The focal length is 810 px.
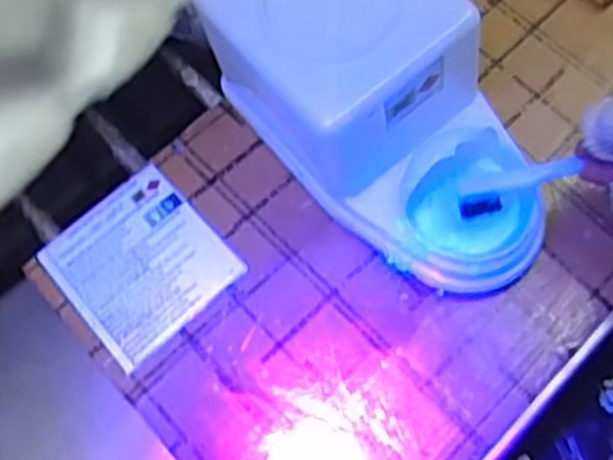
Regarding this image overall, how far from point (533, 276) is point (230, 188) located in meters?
0.168

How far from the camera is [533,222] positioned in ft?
1.287

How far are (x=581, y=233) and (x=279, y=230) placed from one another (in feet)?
0.519

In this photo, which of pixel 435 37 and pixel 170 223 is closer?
pixel 435 37

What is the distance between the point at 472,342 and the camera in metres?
0.404

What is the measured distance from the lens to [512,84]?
1.471 ft

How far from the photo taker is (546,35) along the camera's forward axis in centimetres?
45.7

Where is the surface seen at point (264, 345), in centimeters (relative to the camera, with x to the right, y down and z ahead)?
(-2.0, 5.6, 41.8)

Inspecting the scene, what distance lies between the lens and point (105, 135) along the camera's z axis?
1.726ft

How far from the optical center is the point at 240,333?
0.422 metres

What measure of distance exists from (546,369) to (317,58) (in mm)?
187

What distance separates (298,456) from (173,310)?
9.6 cm

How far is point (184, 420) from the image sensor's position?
413mm

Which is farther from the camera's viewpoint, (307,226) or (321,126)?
(307,226)

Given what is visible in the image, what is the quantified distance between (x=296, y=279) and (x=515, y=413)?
0.125 meters

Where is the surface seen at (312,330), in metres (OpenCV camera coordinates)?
(0.004, 0.049, 0.416)

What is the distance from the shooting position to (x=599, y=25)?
45.5 cm

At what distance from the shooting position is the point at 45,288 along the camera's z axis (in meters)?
0.450

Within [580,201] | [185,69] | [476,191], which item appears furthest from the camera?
[185,69]

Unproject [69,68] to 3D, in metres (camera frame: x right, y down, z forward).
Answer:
(-0.016, -0.011, 0.055)

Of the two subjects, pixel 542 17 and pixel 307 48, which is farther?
pixel 542 17

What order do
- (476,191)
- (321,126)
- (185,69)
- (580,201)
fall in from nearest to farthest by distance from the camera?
(321,126)
(476,191)
(580,201)
(185,69)

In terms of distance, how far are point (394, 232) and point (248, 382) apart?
10.1cm
